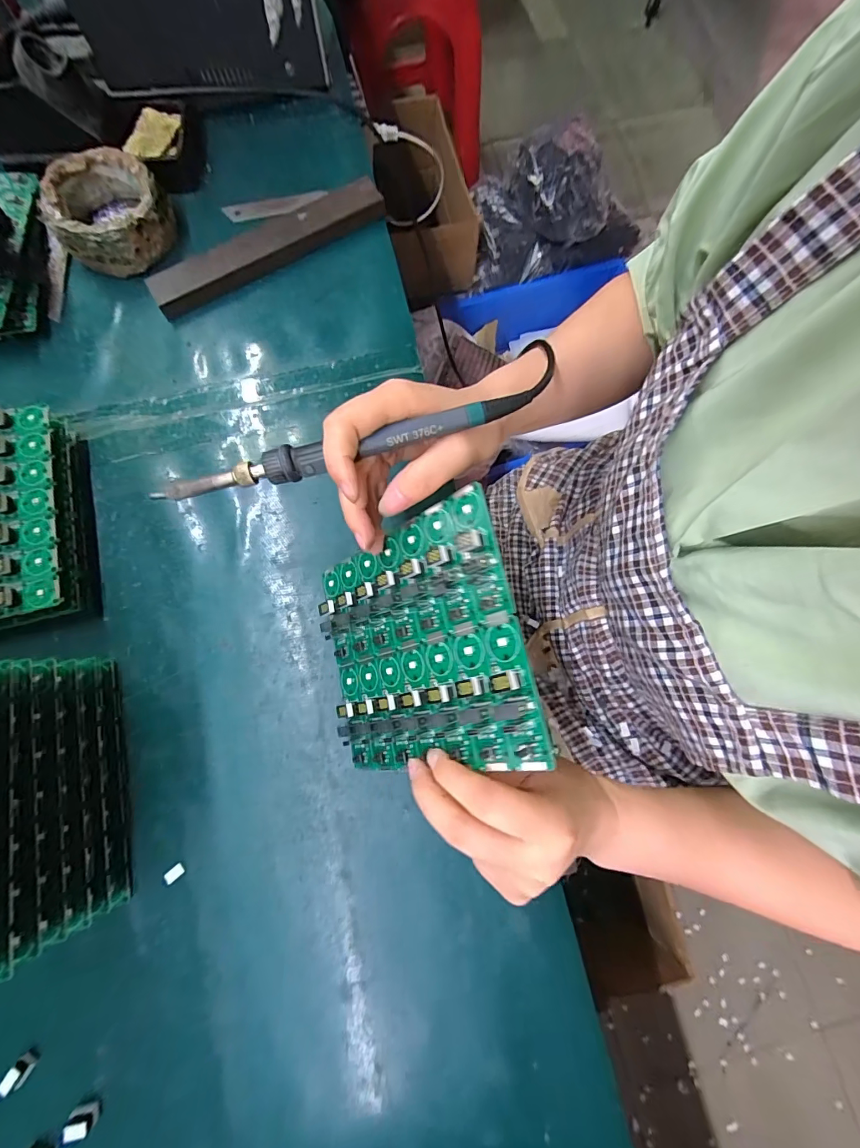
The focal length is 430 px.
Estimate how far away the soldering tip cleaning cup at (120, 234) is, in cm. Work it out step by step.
Opposite edges: (42, 213), (175, 213)
True span ≈ 10.9 cm
Apparent span = 175 − 42 = 133 px
Depth = focal length × true span / apparent span = 430 × 10.9 / 133 = 35.2 cm
